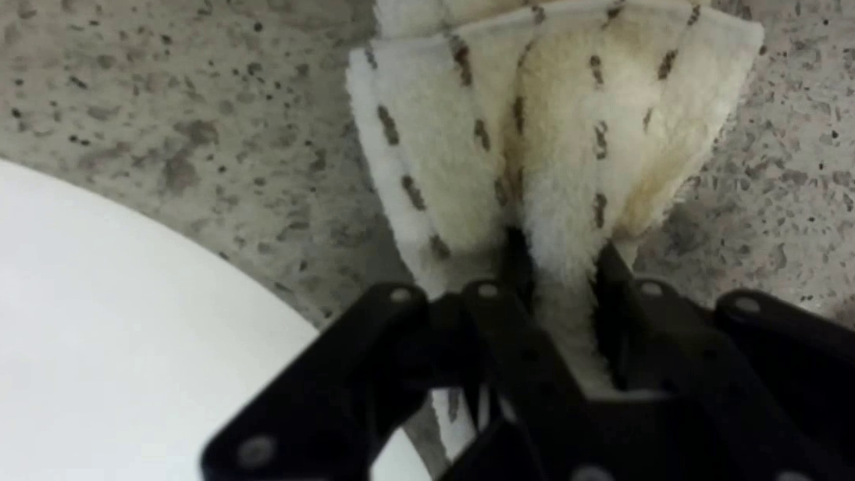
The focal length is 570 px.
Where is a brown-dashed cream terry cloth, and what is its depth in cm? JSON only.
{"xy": [546, 77], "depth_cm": 14.3}
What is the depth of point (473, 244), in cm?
15.2
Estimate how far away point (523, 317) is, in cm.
10.8
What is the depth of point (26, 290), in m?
0.156
